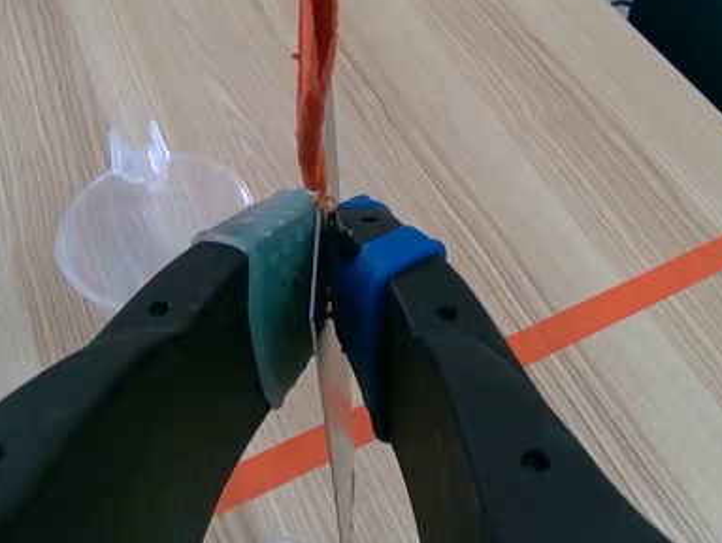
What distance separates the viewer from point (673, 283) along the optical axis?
1.449 ft

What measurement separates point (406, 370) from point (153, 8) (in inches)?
21.89

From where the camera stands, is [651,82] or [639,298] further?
[651,82]

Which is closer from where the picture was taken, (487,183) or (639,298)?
(639,298)

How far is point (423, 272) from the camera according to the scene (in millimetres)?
99

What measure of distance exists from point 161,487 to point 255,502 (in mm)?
313

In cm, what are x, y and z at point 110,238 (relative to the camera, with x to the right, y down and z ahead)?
(-12.8, -1.7, 38.2)

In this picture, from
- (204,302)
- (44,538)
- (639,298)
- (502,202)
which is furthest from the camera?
(502,202)

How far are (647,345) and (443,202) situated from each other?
0.152m

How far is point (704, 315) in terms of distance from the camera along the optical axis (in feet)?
1.417

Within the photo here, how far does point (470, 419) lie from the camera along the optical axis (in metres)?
0.072

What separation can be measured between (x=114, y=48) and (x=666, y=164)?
16.18 inches

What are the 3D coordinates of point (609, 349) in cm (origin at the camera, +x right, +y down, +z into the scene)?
(14.3, 4.5, 42.1)

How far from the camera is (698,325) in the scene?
0.428 m

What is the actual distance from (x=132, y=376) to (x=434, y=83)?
0.482m

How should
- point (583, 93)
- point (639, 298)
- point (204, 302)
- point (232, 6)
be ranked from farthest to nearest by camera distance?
1. point (232, 6)
2. point (583, 93)
3. point (639, 298)
4. point (204, 302)

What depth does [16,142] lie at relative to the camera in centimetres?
50.6

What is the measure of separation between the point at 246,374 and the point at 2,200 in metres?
0.437

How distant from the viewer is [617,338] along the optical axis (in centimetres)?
42.6

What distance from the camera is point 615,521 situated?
0.061 m

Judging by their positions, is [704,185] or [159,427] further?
[704,185]

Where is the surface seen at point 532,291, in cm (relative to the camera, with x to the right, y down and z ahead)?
(10.3, 1.2, 44.2)

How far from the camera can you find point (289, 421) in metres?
0.403
